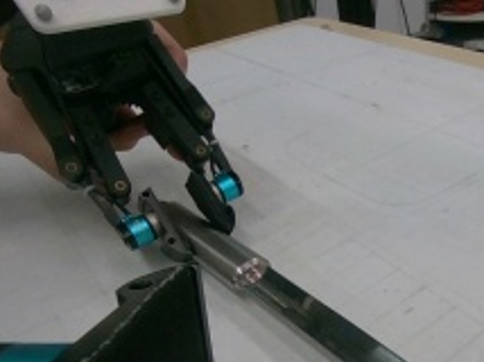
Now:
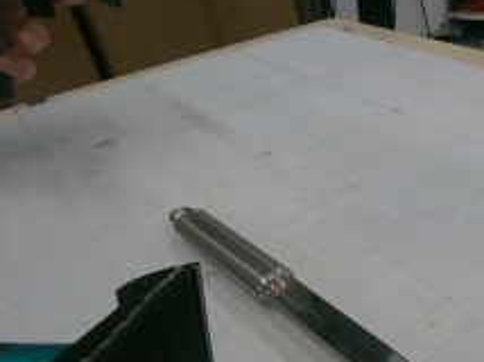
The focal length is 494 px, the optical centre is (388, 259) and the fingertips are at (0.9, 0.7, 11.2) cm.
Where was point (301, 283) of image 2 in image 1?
[279, 274]
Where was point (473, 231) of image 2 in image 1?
[450, 221]
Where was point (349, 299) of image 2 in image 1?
[326, 288]
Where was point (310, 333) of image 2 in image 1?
[288, 322]
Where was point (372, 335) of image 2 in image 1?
[348, 322]
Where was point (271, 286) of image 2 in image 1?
[246, 275]
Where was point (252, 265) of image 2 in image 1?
[228, 256]
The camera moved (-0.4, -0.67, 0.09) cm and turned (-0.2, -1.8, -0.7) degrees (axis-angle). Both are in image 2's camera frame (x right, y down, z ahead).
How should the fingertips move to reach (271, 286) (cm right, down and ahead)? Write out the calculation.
In image 1: (246, 275)
Lens distortion: small
Corrected for the turn = (246, 275) rotated by (0.2, 1.8, 0.7) degrees = (262, 272)
Parallax in y = 272 − 286 = -14 px
Pixels from centre = 272 − 259 = 13 px
Depth = (focal length × move down − pixels from centre × move ahead) / parallax = (494 × (-0.67) − 13 × 0.09) / (-14) = (-330.98 − 1.17) / (-14) = -332.15 / (-14) = 23.7 cm
Right of the camera = (x − centre x) × depth / focal length = (271 − 388) × 23.7 / 494 = -5.6 cm
Down from the camera = (y − centre y) × depth / focal length = (286 − 259) × 23.7 / 494 = 1.3 cm
Offset = (right, down, depth) − fingertips = (-5.6, 1.3, 23.7) − (0.9, 0.7, 11.2) = (-6.5, 0.6, 12.5) cm
Between the fingers? no
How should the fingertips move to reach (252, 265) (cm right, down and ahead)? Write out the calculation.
In image 1: (228, 256)
Lens distortion: small
Corrected for the turn = (228, 256) rotated by (0.2, 1.8, 0.7) degrees = (245, 252)
Parallax in y = 252 − 265 = -13 px
Pixels from centre = 252 − 259 = -7 px
Depth = (focal length × move down − pixels from centre × move ahead) / parallax = (494 × (-0.67) − (-7) × 0.09) / (-13) = (-330.98 − (-0.63)) / (-13) = -330.35 / (-13) = 25.4 cm
Right of the camera = (x − centre x) × depth / focal length = (252 − 388) × 25.4 / 494 = -7.0 cm
Down from the camera = (y − centre y) × depth / focal length = (265 − 259) × 25.4 / 494 = 0.3 cm
Offset = (right, down, depth) − fingertips = (-7.0, 0.3, 25.4) − (0.9, 0.7, 11.2) = (-7.9, -0.4, 14.2) cm
Between the fingers? no
